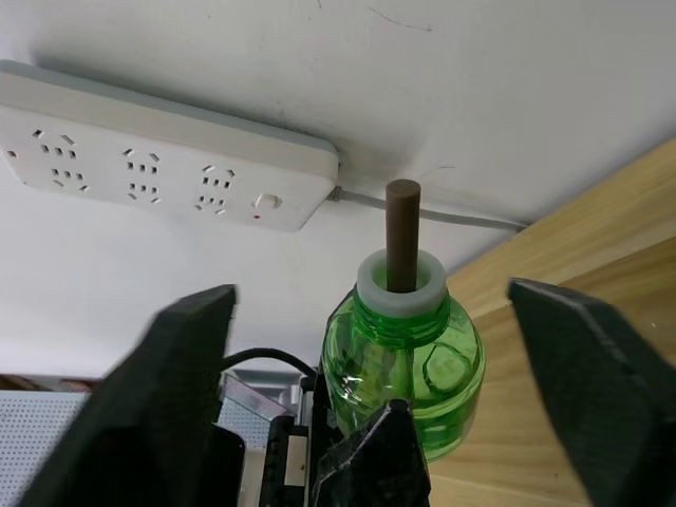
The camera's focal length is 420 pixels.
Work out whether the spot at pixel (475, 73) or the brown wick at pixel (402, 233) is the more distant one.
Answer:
The spot at pixel (475, 73).
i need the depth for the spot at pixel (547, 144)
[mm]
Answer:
Approx. 265mm.
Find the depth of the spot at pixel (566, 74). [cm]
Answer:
Approx. 21.6cm.
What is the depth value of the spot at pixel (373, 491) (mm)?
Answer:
Approx. 82mm.
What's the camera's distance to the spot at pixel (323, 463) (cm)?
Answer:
Approx. 9.6cm.
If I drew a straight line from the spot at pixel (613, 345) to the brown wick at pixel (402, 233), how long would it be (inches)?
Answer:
Approx. 1.6in.
